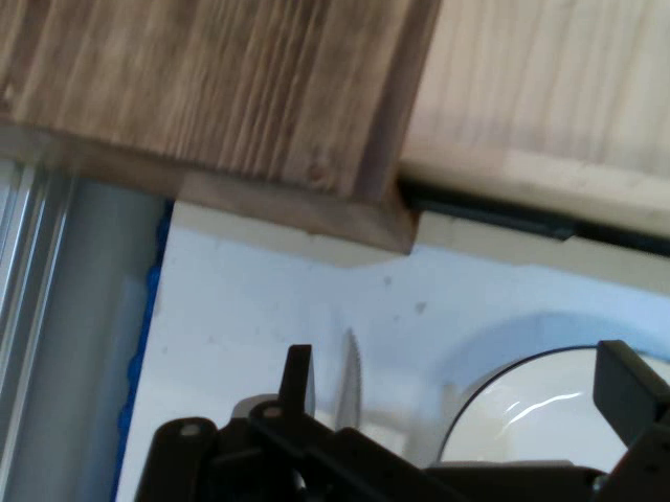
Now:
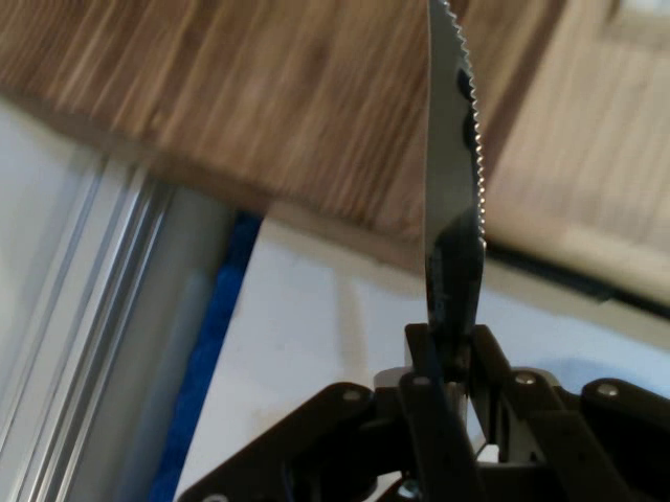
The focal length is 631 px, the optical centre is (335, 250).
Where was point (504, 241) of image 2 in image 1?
[439, 184]
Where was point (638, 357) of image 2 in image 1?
[611, 300]
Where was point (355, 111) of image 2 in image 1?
[240, 48]
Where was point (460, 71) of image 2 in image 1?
moved
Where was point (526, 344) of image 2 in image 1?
[485, 303]
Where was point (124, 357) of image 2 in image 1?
[46, 380]
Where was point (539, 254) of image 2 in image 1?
[482, 194]
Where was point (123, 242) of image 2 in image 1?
[20, 250]
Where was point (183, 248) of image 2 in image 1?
[104, 250]
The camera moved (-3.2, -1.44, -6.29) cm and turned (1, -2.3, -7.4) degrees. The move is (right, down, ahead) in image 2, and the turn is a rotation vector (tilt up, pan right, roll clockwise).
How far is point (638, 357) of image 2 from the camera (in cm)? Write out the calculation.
Same point in image 1: (611, 300)
Lens distortion: small
With the camera's turn undone = (611, 300) rotated by (-1, 2.3, 7.4) degrees = (633, 350)
Parallax in y = 350 − 357 = -7 px, too small to triangulate
Estimated depth ≈ 43.2 cm
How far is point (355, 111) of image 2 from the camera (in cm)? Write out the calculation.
Same point in image 1: (240, 48)
Lens distortion: small
With the camera's turn undone = (240, 48) rotated by (-1, 2.3, 7.4) degrees = (292, 52)
Parallax in x = 292 − 355 = -63 px
Pixels from centre = 292 − 335 = -43 px
Depth = (focal length × move right − pixels from centre × move ahead) / parallax = (631 × (-3.2) − (-43) × (-6.29)) / (-63) = (-2019.2 − 270.47) / (-63) = -2289.67 / (-63) = 36.3 cm
